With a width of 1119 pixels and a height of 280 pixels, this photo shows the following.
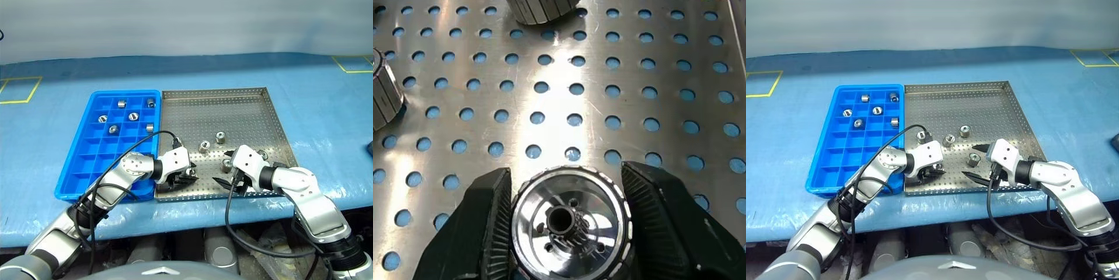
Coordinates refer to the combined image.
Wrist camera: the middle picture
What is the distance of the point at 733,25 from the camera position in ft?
0.52

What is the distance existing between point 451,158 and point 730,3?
0.15 metres

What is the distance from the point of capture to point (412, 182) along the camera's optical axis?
0.425 ft

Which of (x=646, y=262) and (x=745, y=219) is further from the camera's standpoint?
(x=745, y=219)

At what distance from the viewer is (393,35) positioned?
0.17 metres

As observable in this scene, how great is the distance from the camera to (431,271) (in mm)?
66

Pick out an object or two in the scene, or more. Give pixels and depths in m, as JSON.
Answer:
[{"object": "metal rollers", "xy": [573, 228], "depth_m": 0.096}]

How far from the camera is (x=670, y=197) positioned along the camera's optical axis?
8.3 cm

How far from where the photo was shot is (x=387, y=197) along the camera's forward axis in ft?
0.42

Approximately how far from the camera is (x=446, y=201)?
12.6cm

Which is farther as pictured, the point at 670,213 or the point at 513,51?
the point at 513,51

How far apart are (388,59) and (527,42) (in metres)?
0.07

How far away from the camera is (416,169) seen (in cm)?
13.2

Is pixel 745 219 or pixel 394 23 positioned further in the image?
pixel 394 23

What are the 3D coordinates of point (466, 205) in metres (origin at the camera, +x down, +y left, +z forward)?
(0.017, 0.023, 0.085)

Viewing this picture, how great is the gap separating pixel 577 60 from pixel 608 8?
0.115ft

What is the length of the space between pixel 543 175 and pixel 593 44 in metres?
0.08

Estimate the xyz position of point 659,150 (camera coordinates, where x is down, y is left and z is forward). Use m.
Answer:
(0.004, -0.037, 0.131)
